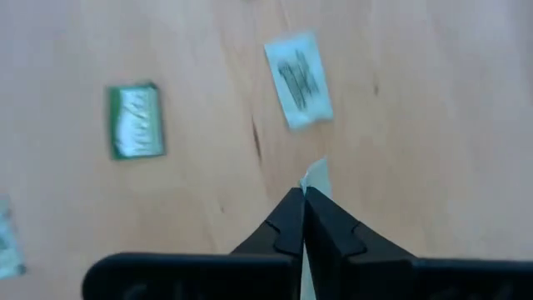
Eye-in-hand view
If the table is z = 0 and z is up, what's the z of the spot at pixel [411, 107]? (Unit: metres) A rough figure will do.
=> 0.00 meters
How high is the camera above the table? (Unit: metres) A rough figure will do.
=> 0.19 meters
